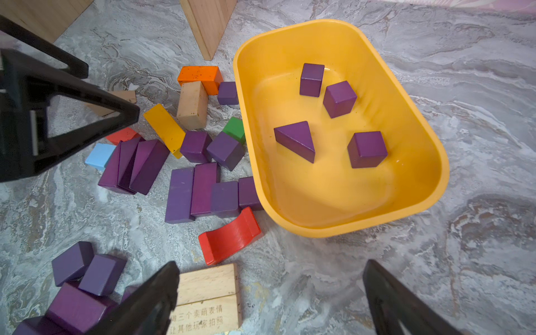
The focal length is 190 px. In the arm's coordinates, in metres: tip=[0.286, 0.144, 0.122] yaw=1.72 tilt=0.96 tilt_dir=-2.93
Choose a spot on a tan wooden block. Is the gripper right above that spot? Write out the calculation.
Tan wooden block: pixel (208, 304)
Where the gripper would land: (278, 272)
Gap right in the image ≈ -0.064 m
Gap up in the image ≈ -0.025 m
Image right, in the arm's axes = (cos(yaw), sin(yaw)) = (cos(1.72), sin(1.72)) = (-0.149, 0.989)
Image up, in the arm's axes = (-sin(yaw), cos(yaw)) = (-0.989, -0.149)
Move = gap right × image right + gap up × image up = -0.064 × (-0.149, 0.989) + (-0.025) × (-0.989, -0.149) = (0.034, -0.060) m
New position = tip + move = (0.286, 0.144) + (0.034, -0.060) = (0.320, 0.084) m
Length of the move = √(0.034² + (-0.060)²) = 0.069 m
Lined up (within 0.02 m)? 0.069 ≥ 0.02, so no
